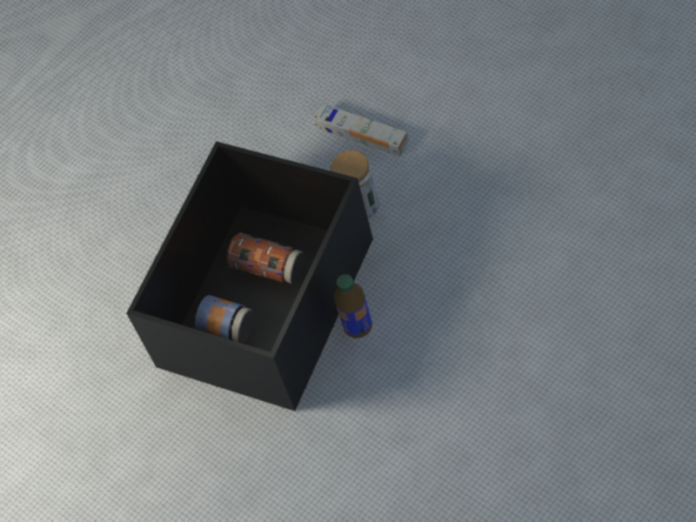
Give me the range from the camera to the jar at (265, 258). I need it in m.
The camera is 3.11 m from the jar at (265, 258).
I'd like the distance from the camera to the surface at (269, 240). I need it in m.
About 3.21 m.
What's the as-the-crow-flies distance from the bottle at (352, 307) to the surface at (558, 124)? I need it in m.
Looks like 0.63 m.
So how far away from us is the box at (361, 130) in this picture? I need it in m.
3.28 m or so.
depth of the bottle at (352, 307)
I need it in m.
That's 2.97 m.
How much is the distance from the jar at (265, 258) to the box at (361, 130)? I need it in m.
0.37 m or so.
